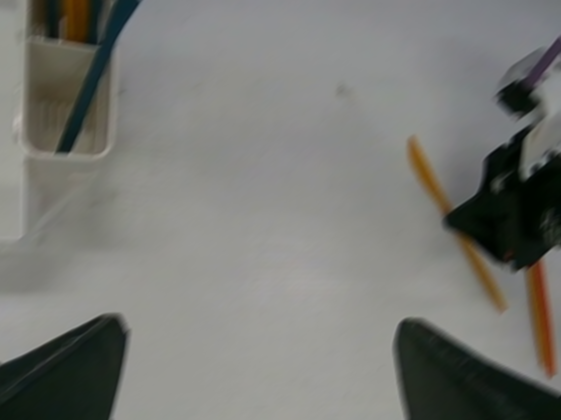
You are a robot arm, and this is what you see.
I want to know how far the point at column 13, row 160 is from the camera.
Its depth is about 0.393m.
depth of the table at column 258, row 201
Roughly 0.451m from the viewpoint.
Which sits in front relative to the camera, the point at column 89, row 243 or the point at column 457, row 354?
The point at column 457, row 354 sits closer.
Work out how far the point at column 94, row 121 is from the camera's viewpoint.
Looks like 0.358m.
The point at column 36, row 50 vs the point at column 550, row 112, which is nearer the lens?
The point at column 36, row 50 is in front.
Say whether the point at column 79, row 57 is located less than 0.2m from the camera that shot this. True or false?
False
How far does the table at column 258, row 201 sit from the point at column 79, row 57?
I get 0.189m.
